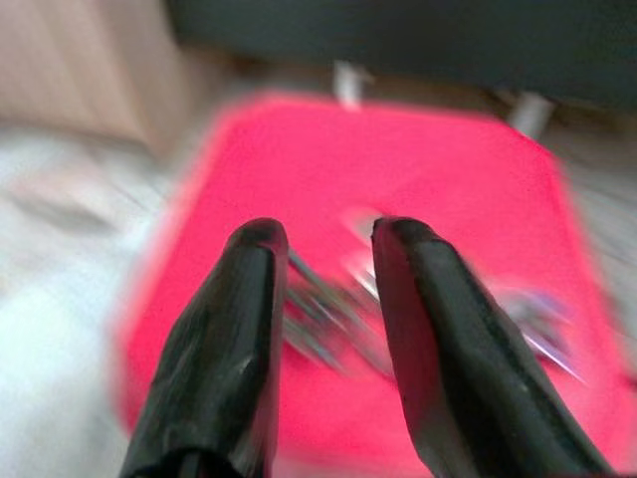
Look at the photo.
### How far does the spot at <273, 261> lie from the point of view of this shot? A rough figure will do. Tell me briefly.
I'd estimate 0.07 m.

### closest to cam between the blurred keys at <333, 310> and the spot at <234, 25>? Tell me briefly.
That would be the blurred keys at <333, 310>.

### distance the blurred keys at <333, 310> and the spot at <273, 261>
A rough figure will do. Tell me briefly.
0.13 m or so.

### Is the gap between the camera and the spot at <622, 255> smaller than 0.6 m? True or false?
false

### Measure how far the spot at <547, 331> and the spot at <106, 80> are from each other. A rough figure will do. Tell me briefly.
roughly 0.83 m

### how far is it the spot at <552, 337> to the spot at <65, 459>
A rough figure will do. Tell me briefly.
Estimated: 0.64 m.

